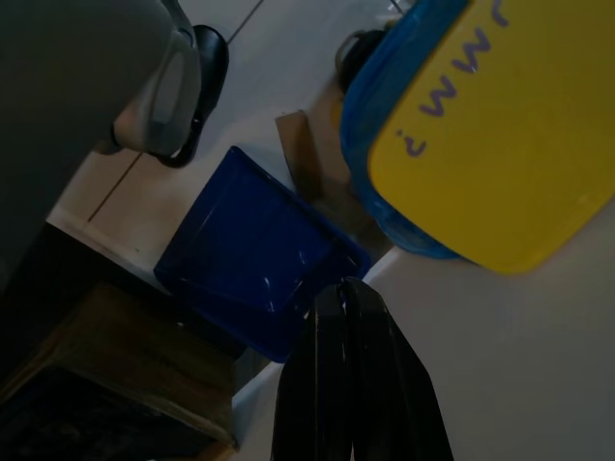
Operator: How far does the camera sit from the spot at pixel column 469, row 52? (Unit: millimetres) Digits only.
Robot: 333
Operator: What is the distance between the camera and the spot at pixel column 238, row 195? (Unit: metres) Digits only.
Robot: 0.670
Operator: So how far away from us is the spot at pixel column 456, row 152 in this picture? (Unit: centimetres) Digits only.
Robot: 37.0
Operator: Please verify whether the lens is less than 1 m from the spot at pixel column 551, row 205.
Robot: yes
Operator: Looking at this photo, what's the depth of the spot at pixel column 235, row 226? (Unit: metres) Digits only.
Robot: 0.695
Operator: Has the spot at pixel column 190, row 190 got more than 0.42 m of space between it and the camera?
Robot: yes
